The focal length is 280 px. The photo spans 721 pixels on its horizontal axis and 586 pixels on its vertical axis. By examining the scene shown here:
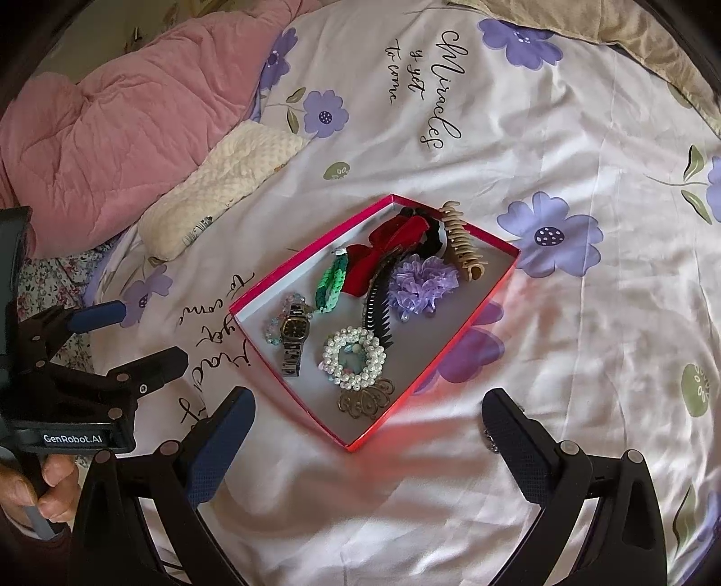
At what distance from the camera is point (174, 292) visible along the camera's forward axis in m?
0.384

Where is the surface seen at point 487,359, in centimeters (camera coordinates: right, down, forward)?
(11.3, 4.6, 24.0)

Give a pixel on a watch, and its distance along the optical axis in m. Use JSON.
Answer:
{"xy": [295, 331], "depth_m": 0.281}

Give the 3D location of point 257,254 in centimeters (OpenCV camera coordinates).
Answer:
(-16.5, -8.6, 39.9)

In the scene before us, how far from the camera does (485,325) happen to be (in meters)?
0.267

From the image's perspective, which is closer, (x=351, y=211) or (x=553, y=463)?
(x=553, y=463)

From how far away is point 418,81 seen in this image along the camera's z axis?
1.242 feet

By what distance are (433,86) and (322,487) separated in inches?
23.46

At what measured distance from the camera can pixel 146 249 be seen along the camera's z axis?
0.488 metres

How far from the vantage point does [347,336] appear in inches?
10.26

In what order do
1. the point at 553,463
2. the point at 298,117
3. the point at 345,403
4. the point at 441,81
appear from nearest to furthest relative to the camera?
1. the point at 553,463
2. the point at 345,403
3. the point at 441,81
4. the point at 298,117

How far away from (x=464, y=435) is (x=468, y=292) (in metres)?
0.157

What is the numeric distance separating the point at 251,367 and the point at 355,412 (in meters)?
0.119

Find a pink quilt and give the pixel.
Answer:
(112, 131)

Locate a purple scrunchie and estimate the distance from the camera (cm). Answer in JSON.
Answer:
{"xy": [423, 281], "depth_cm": 28.0}

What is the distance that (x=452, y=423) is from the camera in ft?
0.689

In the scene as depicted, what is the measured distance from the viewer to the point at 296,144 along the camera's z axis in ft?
1.893

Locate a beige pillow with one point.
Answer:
[621,27]

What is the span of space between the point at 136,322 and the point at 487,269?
0.539 m

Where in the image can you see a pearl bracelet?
(354, 355)

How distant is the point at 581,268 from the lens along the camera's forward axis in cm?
27.5

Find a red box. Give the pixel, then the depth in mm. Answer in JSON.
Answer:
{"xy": [311, 252], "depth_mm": 348}

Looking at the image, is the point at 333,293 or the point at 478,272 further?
the point at 333,293
